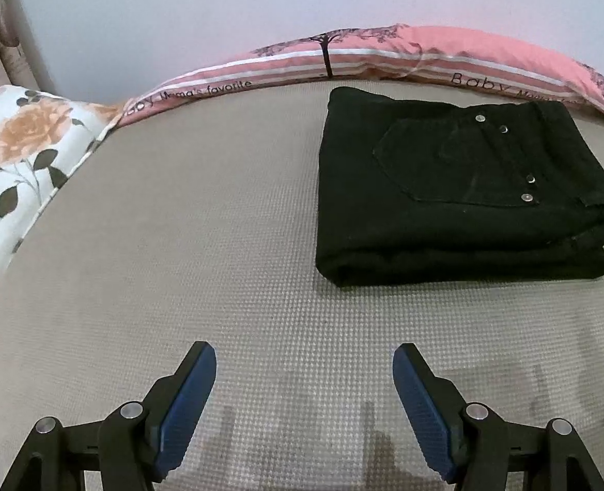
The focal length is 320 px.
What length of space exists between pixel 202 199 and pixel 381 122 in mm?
189

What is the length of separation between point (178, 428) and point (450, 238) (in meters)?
0.18

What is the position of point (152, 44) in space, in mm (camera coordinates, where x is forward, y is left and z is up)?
(583, 350, 482)

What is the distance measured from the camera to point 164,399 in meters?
0.08

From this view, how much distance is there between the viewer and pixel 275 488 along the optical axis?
0.13 meters

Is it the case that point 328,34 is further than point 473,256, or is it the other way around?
point 328,34

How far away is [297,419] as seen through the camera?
0.16m

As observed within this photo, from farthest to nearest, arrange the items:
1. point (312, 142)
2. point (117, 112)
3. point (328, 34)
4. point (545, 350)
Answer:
point (117, 112)
point (328, 34)
point (312, 142)
point (545, 350)

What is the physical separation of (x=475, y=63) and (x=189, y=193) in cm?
42.6

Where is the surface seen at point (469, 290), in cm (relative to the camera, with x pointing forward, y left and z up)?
(19.8, -11.7, -3.0)

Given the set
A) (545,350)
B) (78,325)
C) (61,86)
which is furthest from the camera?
(61,86)

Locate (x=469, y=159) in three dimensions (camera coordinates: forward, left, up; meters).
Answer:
(0.244, -0.146, 0.077)

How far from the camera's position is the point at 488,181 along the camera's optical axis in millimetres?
225

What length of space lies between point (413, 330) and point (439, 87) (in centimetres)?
39.1

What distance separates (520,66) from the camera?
0.34m

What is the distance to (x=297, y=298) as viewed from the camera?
0.21 metres

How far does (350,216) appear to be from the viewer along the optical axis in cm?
21.0

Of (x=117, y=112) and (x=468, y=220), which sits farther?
(x=117, y=112)

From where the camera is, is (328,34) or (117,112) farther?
(117,112)

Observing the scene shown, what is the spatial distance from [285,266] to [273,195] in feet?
0.27

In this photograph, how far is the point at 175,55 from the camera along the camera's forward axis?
606 millimetres

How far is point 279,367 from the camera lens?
0.602ft

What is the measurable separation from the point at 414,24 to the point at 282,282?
58.2 centimetres
